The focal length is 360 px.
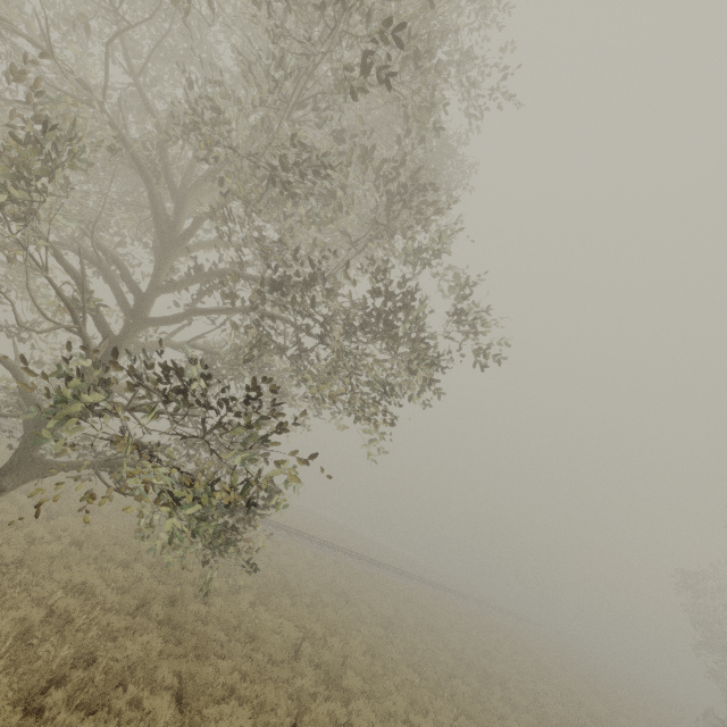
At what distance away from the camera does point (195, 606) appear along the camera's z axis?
10375 mm

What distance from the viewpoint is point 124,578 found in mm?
10547

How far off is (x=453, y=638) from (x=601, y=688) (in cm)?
1725

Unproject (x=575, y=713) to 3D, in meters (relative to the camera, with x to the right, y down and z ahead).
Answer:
(9.84, 16.28, 16.89)

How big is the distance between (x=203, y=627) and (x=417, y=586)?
1043 inches

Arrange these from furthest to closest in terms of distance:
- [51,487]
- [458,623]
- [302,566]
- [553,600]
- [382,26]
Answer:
[553,600]
[458,623]
[302,566]
[51,487]
[382,26]

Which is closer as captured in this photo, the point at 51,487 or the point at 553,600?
the point at 51,487

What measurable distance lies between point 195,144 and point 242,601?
45.7ft

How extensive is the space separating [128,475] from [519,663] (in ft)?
87.7

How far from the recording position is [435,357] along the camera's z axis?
7848 millimetres

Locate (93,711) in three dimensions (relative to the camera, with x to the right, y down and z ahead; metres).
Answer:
(-4.71, 6.08, 6.34)

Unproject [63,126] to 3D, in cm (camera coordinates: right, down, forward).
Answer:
(-447, -352, 541)

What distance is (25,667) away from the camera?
5980mm

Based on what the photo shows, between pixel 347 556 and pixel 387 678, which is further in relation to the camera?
pixel 347 556

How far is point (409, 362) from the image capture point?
819 centimetres

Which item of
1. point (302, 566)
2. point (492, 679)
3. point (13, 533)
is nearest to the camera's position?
point (13, 533)

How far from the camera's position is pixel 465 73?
7523mm

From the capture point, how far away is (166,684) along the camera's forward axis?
23.3ft

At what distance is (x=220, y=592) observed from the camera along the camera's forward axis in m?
12.4

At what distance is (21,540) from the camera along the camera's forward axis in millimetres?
9727

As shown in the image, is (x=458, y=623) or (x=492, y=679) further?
(x=458, y=623)
